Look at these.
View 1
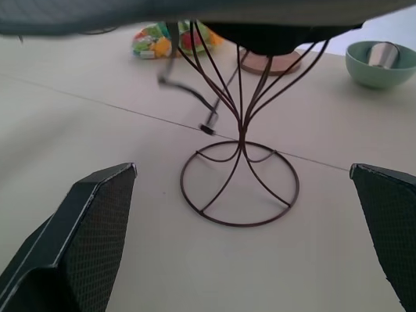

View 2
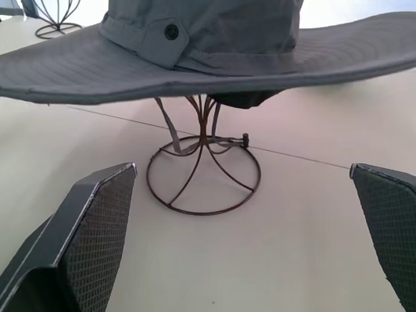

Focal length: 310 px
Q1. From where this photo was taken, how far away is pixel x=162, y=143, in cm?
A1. 42.5 centimeters

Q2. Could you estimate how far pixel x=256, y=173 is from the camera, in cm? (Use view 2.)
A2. 38.5 centimeters

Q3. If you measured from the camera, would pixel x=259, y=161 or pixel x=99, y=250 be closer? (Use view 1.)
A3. pixel x=99, y=250

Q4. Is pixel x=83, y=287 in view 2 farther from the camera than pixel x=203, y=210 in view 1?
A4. no

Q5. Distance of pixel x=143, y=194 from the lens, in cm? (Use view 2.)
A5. 35.9 centimeters

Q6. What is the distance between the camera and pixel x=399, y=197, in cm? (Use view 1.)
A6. 7.9 centimeters

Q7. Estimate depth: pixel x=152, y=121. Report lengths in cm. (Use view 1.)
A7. 46.2 centimeters

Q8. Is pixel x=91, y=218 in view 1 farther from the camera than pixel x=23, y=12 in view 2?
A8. no

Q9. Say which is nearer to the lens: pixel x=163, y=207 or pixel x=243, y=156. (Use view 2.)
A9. pixel x=163, y=207

